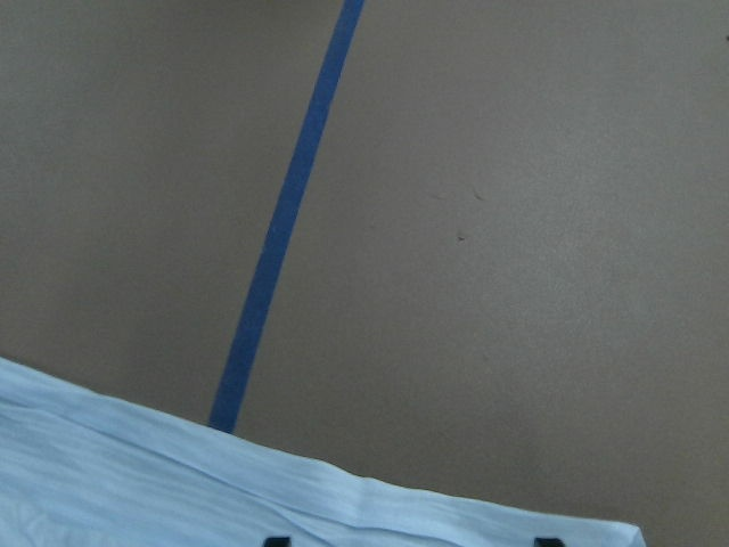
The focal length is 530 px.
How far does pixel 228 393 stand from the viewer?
0.197 m

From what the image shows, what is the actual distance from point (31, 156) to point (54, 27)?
0.257 ft

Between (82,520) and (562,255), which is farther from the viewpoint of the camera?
(562,255)

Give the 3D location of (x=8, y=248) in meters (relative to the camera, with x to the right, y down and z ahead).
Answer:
(-0.149, -0.010, 0.219)

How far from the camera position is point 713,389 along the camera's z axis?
0.641ft

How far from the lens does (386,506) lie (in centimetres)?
17.9

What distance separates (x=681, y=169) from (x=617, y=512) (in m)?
0.147

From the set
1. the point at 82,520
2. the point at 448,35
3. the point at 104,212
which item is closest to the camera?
the point at 82,520

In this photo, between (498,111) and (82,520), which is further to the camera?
(498,111)

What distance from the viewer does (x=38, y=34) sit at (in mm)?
265

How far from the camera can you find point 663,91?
0.247 m

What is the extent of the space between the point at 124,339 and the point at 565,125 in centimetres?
21.0

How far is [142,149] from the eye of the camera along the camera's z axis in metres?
0.238

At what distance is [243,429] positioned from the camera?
0.192 m

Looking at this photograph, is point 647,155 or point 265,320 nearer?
point 265,320

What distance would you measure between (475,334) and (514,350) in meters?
0.016

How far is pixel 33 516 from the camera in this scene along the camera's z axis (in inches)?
6.92

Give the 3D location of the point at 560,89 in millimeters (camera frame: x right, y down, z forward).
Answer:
(92, -86, 248)

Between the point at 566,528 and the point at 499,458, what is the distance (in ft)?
0.098

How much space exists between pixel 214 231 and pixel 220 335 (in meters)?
0.046

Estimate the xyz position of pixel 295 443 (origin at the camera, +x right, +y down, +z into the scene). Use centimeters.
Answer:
(-2.5, 6.2, 19.0)

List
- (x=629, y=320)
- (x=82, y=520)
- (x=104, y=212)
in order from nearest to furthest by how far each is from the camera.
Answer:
1. (x=82, y=520)
2. (x=629, y=320)
3. (x=104, y=212)

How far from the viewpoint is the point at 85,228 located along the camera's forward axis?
223 mm
